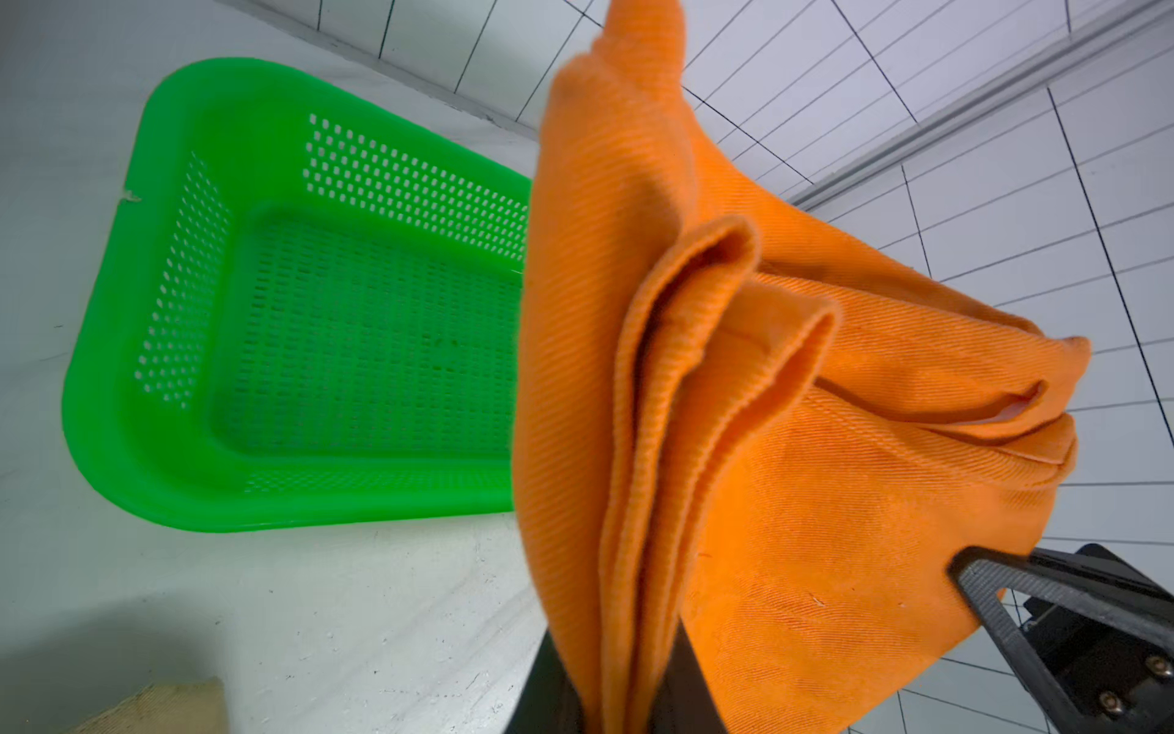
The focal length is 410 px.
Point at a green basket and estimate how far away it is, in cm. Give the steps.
Pixel: (189, 381)
Edge pixels: (282, 528), (309, 75)
Apparent size = sqrt((309 - 282)**2 + (528 - 75)**2) = 454 px
Actual size ~ 27.0 cm
Distance = focal length * actual size / apparent size = 410 * 27.0 / 454 = 24.4 cm
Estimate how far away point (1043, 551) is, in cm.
17.4
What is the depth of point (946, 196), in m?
0.621
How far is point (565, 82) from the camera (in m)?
0.068
